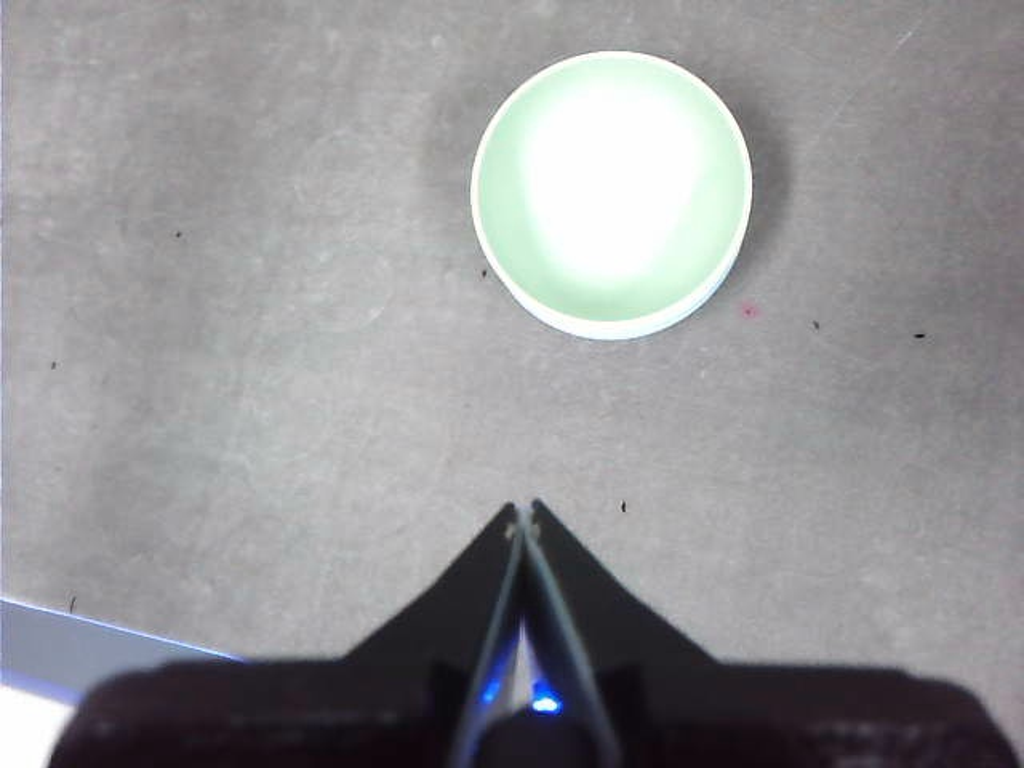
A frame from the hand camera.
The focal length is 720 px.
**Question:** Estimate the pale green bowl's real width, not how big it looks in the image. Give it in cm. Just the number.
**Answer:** 13.5

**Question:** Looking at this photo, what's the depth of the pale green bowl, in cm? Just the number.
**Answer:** 43.2

